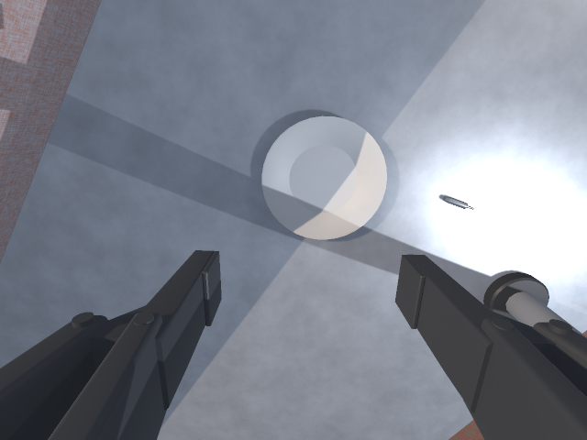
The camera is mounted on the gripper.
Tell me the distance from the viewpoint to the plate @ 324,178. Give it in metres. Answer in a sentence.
The plate @ 324,178 sits 0.429 m from the camera.
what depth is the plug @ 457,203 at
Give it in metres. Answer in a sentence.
The camera is separated from the plug @ 457,203 by 0.428 m.
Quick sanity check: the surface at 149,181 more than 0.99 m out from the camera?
No.
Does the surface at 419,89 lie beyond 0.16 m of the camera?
Yes.
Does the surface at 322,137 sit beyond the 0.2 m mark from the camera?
Yes.
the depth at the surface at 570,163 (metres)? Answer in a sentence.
Along the camera's viewing axis, the surface at 570,163 is 0.414 m out.
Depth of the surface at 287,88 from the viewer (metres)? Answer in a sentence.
The surface at 287,88 is at a depth of 0.396 m.
